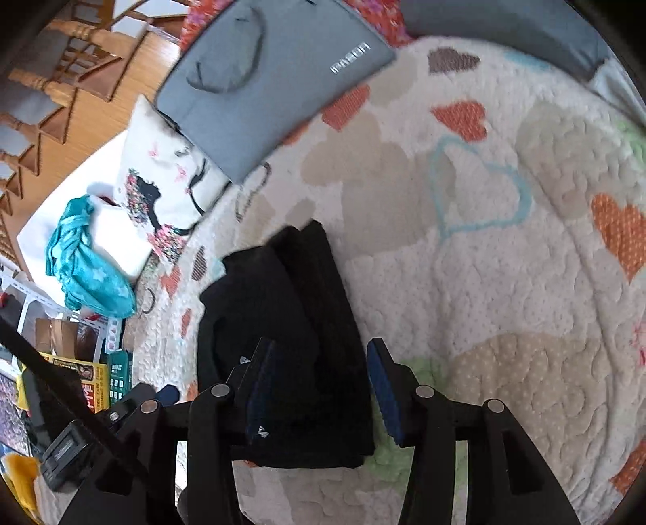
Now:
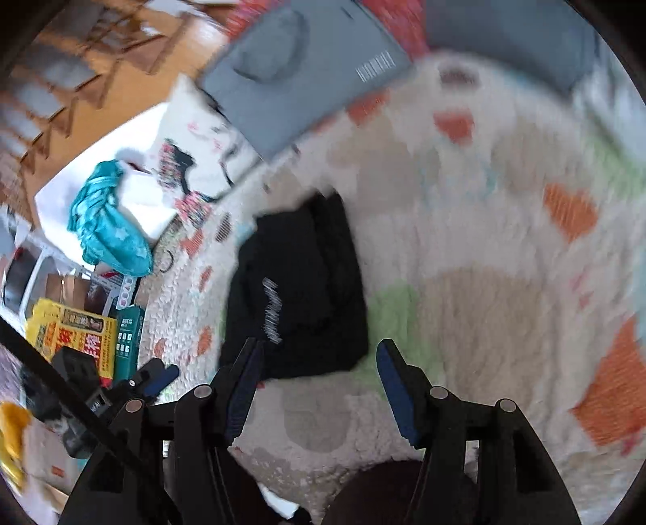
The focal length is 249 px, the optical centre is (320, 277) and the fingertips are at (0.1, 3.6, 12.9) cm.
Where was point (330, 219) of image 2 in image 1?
[313, 257]
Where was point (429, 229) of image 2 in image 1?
[452, 268]
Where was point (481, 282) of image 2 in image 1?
[529, 347]
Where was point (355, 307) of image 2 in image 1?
[358, 390]
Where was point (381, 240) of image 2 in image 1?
[386, 290]
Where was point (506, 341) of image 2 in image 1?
[558, 423]
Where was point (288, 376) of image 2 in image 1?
[286, 465]
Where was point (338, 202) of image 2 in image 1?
[321, 235]
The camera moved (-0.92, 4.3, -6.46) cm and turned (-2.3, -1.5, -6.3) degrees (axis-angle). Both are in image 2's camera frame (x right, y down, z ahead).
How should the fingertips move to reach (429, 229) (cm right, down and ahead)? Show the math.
Same point in image 1: (452, 268)
Lens distortion: too large to triangulate
Depth by eye ≈ 20.4 cm
Right of the camera ≈ 9.8 cm
Down from the camera ≈ -4.4 cm
From the fingertips = (right, down, depth) - fingertips = (9.8, -4.4, 20.4) - (0.1, 3.6, 12.9) = (9.7, -8.0, 7.5) cm
Between the fingers? no
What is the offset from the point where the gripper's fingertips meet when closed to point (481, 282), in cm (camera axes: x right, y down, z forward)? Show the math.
Same point in image 1: (529, 347)
Lens distortion: too large to triangulate
Depth by eye ≈ 15.7 cm
Right of the camera ≈ 12.0 cm
Down from the camera ≈ 0.3 cm
From the fingertips = (right, down, depth) - fingertips = (12.0, 0.3, 15.7) - (0.1, 3.6, 12.9) = (11.9, -3.3, 2.8) cm
Between the fingers? no
